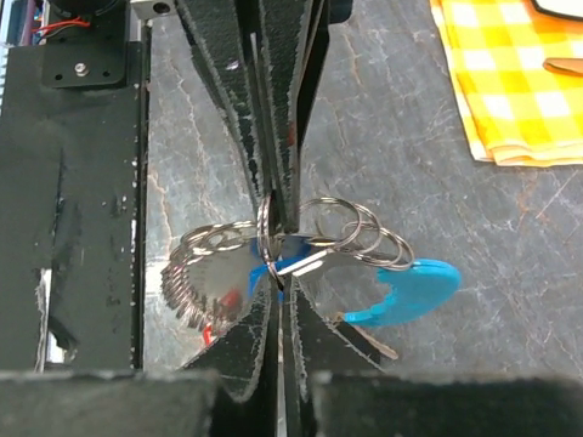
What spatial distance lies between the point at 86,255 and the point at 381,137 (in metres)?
0.250

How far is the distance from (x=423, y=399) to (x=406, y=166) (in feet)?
1.200

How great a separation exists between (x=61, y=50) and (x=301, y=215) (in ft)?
0.835

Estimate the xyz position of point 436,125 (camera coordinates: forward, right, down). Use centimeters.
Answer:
(40.0, 12.2, -7.8)

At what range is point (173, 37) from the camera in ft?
1.410

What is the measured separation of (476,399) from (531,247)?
1.216ft

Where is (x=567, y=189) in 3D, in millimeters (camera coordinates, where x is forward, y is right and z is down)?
(380, 222, -23)

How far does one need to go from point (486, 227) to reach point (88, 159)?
1.048ft

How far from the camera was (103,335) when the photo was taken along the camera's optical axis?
33.1cm

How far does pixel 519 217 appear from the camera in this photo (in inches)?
14.60

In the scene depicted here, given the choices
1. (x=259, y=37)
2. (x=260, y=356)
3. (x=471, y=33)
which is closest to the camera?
(x=260, y=356)

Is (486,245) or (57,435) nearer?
(57,435)

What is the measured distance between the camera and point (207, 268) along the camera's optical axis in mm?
167

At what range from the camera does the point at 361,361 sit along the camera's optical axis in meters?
0.086

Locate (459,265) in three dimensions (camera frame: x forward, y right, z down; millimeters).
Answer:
(356, 126, 35)

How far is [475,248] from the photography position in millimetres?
361

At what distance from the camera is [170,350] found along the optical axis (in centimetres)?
33.0

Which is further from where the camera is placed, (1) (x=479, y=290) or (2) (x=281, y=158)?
(1) (x=479, y=290)

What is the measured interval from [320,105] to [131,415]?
39.1 centimetres

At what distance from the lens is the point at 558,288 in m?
0.351

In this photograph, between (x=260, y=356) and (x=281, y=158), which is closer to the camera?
(x=260, y=356)

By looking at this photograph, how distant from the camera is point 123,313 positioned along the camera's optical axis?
33.7cm

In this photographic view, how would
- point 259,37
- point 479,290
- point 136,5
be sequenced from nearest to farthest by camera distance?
point 259,37 < point 136,5 < point 479,290
